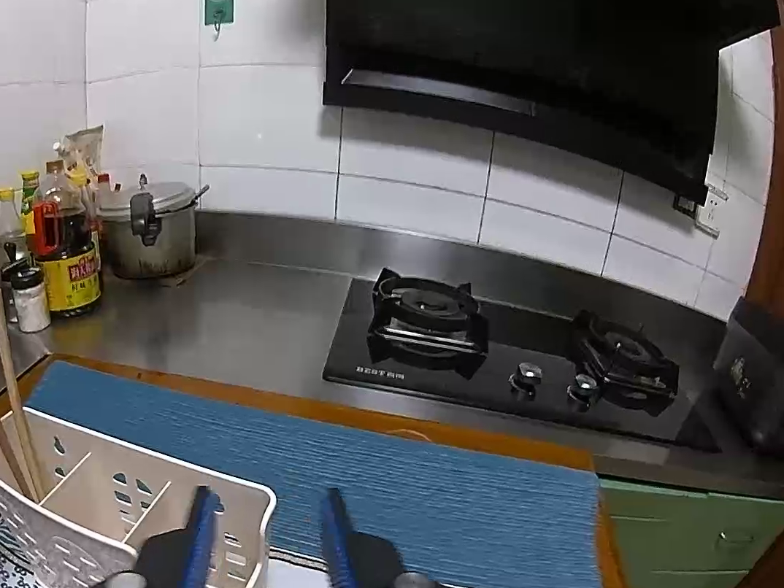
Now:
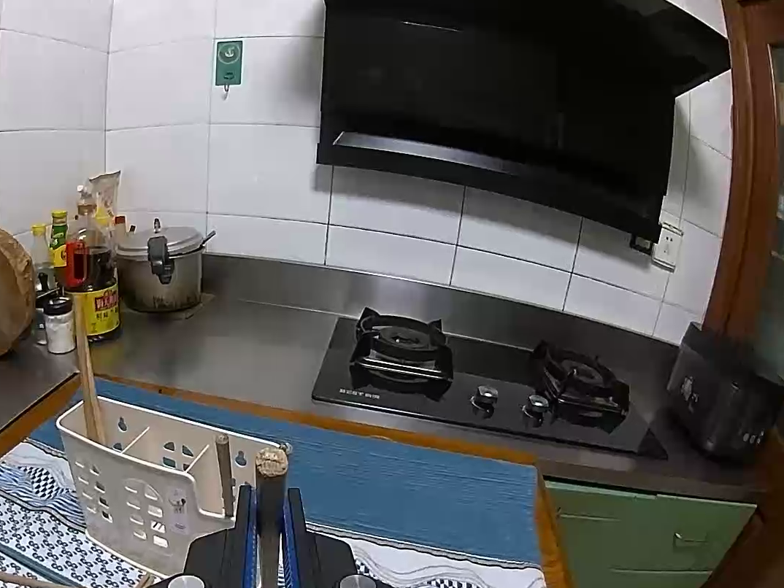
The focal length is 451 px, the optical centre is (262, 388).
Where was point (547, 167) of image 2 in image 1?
[586, 113]
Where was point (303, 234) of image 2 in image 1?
[310, 185]
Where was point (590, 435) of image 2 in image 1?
[636, 420]
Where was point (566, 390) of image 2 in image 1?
[611, 368]
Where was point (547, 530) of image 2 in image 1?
[609, 558]
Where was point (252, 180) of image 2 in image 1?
[249, 127]
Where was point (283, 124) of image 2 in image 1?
[283, 64]
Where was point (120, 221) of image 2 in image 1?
[104, 179]
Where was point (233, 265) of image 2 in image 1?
[231, 222]
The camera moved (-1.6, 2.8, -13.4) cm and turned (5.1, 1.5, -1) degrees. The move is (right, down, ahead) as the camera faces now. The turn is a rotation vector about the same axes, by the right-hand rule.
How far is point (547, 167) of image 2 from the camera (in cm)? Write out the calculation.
Same point in image 1: (586, 113)
Lens distortion: too large to triangulate
Depth ≈ 78.7 cm
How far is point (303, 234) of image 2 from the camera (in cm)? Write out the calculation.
Same point in image 1: (310, 185)
Lens distortion: too large to triangulate
Depth ≈ 110.2 cm
